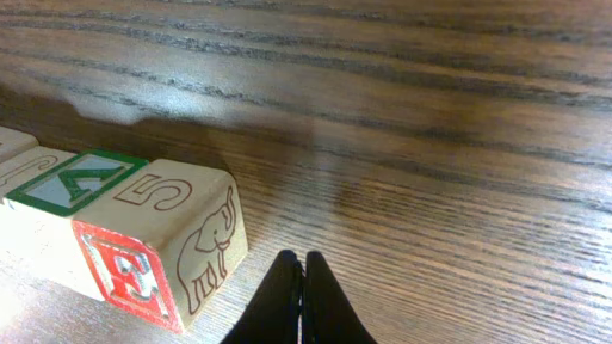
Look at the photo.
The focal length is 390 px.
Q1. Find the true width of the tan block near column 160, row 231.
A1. About 4.3 cm, judging by the image.

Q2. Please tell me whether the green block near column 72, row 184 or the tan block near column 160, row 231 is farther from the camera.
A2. It would be the green block.

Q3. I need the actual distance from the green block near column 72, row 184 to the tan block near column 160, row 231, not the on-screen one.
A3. Close to 4.1 cm.

